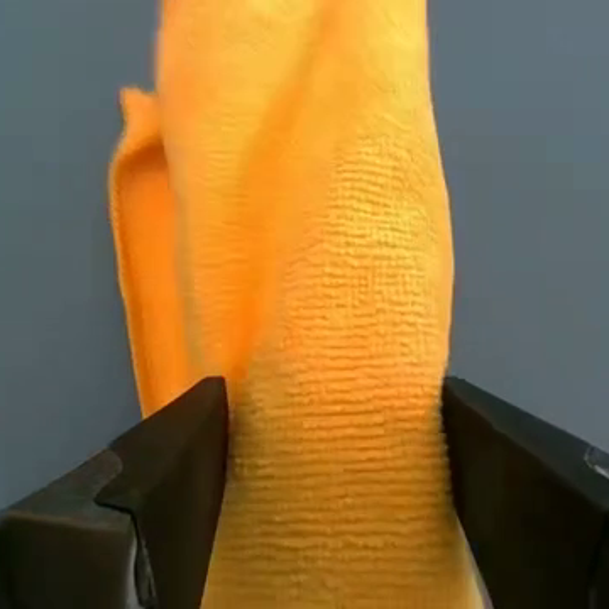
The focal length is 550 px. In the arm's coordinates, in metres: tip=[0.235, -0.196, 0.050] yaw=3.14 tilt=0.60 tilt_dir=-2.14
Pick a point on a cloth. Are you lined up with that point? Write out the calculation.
Cloth: at (325, 254)
Where the gripper would land, going straight down: (331, 405)
Gap right in the picture ≈ -0.005 m
Gap up in the picture ≈ 0.028 m
Picture right, in the arm's axes = (cos(yaw), sin(yaw)) = (cos(3.14), sin(3.14)) = (-1.000, 0.002)
Picture up, in the arm's axes = (-sin(yaw), cos(yaw)) = (-0.002, -1.000)
Move = gap right * picture right + gap up * picture up = -0.005 * (-1.000, 0.002) + 0.028 * (-0.002, -1.000) = (0.005, -0.028) m
Goal = tip + move = (0.235, -0.196) + (0.005, -0.028) = (0.240, -0.224) m
Length of the move = sqrt(0.005^2 + (-0.028)^2) = 0.028 m
Lined up (within 0.02 m)? 0.028 >= 0.02, so no
